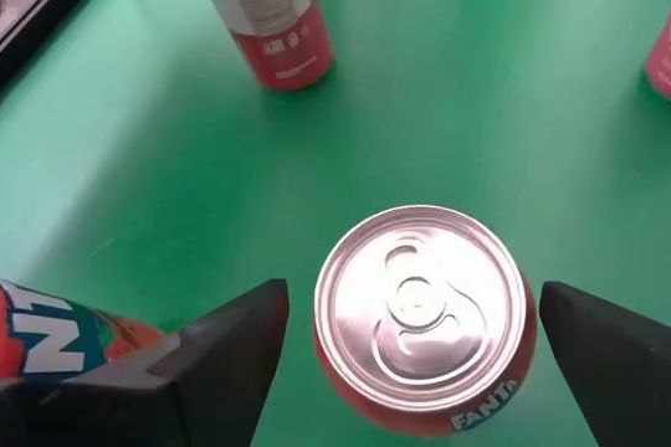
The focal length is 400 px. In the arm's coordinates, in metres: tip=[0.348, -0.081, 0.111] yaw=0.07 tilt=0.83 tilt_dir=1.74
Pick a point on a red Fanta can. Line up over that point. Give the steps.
Red Fanta can: pixel (421, 318)
Where the gripper would land: (416, 297)
Offset right in the picture ≈ 0.001 m
Offset up in the picture ≈ -0.008 m
Picture right, in the arm's axes = (cos(yaw), sin(yaw)) = (cos(0.07), sin(0.07)) = (0.998, 0.070)
Picture up, in the arm's axes = (-sin(yaw), cos(yaw)) = (-0.070, 0.998)
Move = offset right · picture right + offset up · picture up = 0.001 · (0.998, 0.070) + (-0.008) · (-0.070, 0.998) = (0.002, -0.008) m
Target = tip + move = (0.348, -0.081) + (0.002, -0.008) = (0.350, -0.089) m
Length of the move = √(0.002² + (-0.008)²) = 0.008 m
Lined up before the move (within 0.02 m)? 0.008 < 0.02, so yes
